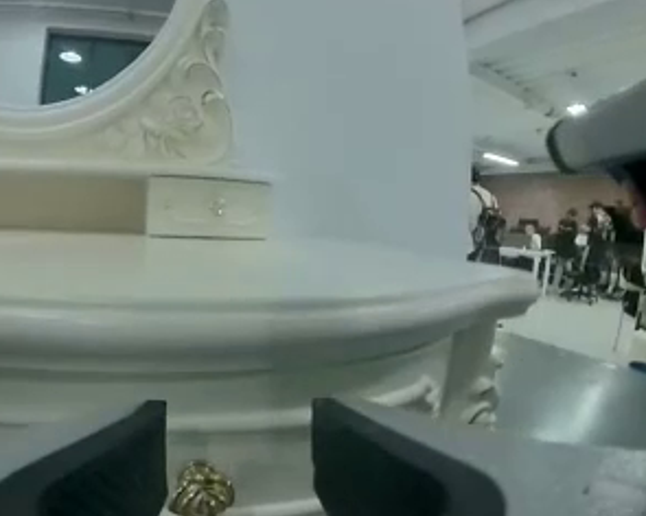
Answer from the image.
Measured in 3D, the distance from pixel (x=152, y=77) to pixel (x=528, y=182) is 6186mm.
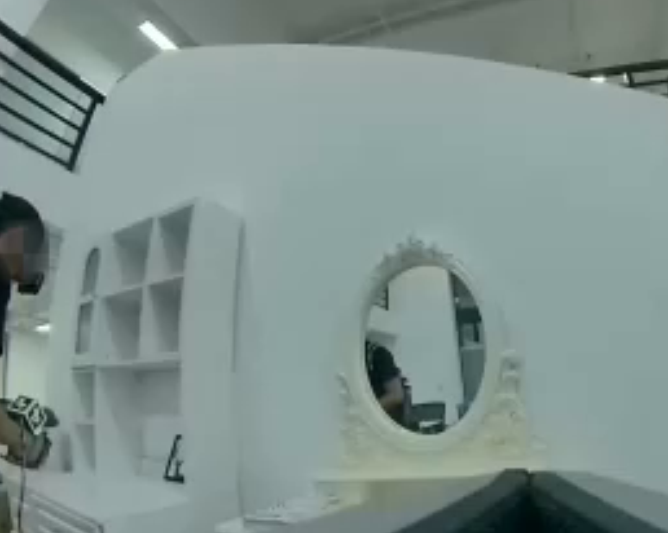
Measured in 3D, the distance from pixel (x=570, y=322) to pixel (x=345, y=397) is 801mm.
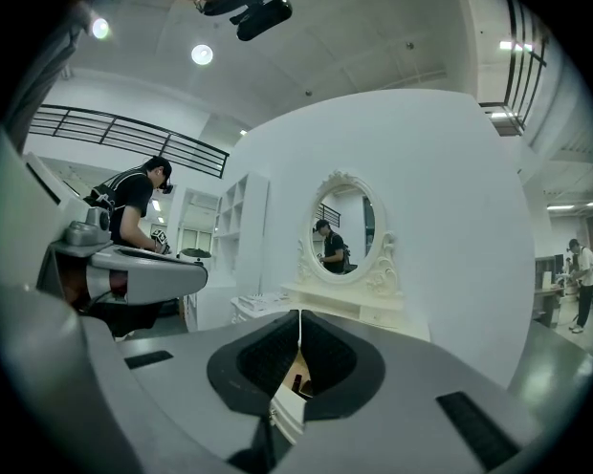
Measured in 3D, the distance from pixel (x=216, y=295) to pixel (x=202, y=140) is 4159mm.
